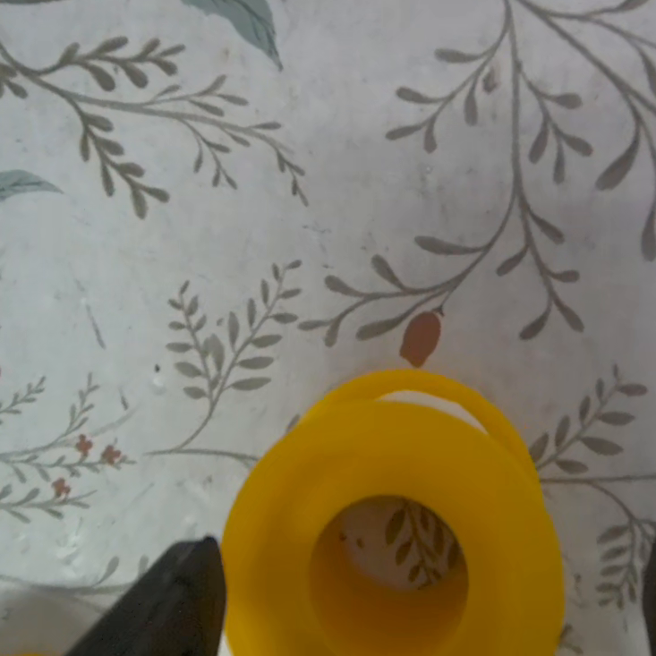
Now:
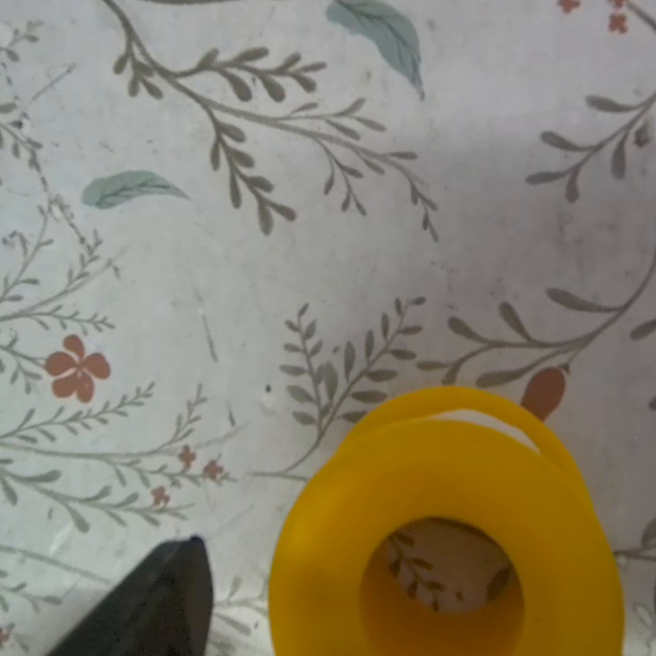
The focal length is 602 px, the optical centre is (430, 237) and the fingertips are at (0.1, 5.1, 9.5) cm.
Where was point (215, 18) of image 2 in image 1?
[72, 13]
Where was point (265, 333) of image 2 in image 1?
[149, 314]
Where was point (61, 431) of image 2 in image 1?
out of view
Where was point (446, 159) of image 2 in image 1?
[308, 125]
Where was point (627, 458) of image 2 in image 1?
[505, 388]
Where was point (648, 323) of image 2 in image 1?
[512, 258]
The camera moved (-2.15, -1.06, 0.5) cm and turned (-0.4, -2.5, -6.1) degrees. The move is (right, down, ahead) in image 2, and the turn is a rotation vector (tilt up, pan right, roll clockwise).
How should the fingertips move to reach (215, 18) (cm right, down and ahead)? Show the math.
Same point in image 1: (72, 13)
Lens distortion: small
With the camera's turn undone = (72, 13) rotated by (0.4, 2.5, 6.1) degrees = (131, -21)
Disparity in x = 131 − 215 = -84 px
Pixels from centre = 131 − 430 = -299 px
Depth = (focal length × move right − pixels from centre × move ahead) / disparity = (602 × (-2.15) − (-299) × 0.5) / (-84) = (-1294.3 − (-149.5)) / (-84) = -1144.8 / (-84) = 13.6 cm
Right of the camera ≈ -4.9 cm
Down from the camera ≈ -4.6 cm
From the fingertips = (right, down, depth) − fingertips = (-4.9, -4.6, 13.6) − (0.1, 5.1, 9.5) = (-5.0, -9.7, 4.1) cm
Would the fingertips close on that exact spot? no
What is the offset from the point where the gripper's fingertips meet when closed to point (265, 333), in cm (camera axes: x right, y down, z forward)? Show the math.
Same point in image 1: (149, 314)
Lens distortion: small
With the camera's turn undone = (149, 314) rotated by (0.4, 2.5, 6.1) degrees = (174, 280)
Disparity in x = 174 − 265 = -91 px
Pixels from centre = 174 − 430 = -256 px
Depth = (focal length × move right − pixels from centre × move ahead) / disparity = (602 × (-2.15) − (-256) × 0.5) / (-91) = (-1294.3 − (-128)) / (-91) = -1166.3 / (-91) = 12.8 cm
Right of the camera = (x − centre x) × depth / focal length = (265 − 430) × 12.8 / 602 = -3.5 cm
Down from the camera = (y − centre y) × depth / focal length = (333 − 237) × 12.8 / 602 = 2.0 cm
From the fingertips = (right, down, depth) − fingertips = (-3.5, 2.0, 12.8) − (0.1, 5.1, 9.5) = (-3.6, -3.1, 3.3) cm
Would the fingertips close on that exact spot? no
